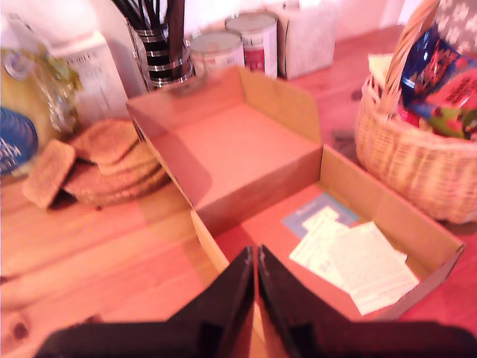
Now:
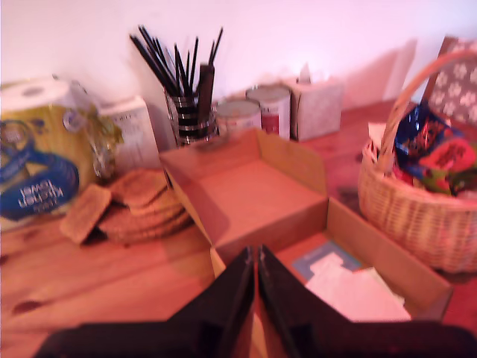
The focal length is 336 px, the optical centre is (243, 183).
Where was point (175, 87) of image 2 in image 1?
[139, 18]
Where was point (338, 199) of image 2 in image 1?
[333, 146]
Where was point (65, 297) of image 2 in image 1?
[34, 269]
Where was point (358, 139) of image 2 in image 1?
[354, 74]
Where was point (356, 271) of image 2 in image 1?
[354, 226]
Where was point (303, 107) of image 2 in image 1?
[292, 38]
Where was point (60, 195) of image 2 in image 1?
[18, 153]
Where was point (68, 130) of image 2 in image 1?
[13, 76]
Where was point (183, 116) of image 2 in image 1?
[152, 54]
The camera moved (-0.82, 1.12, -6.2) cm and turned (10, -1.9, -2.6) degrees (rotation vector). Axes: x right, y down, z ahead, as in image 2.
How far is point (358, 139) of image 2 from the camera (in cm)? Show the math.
In image 1: (354, 74)
Lens distortion: small
Without the rotation = (354, 74) rotated by (-10, 1.9, 2.6) degrees = (365, 140)
Parallax in x = 365 - 358 = 7 px, too small to triangulate
Depth ≈ 77.1 cm
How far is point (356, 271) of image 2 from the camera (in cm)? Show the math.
In image 1: (354, 226)
Lens distortion: small
Without the rotation = (354, 226) rotated by (-10, 1.9, 2.6) degrees = (368, 294)
Parallax in y = 294 - 271 = 23 px
Pixels from centre = 294 - 183 = 111 px
Depth = (focal length × move down - pixels from centre × move ahead) / parallax = (336 × 1.12 - 111 × (-6.2)) / 23 = (376.32 - (-688.2)) / 23 = 1064.52 / 23 = 46.3 cm
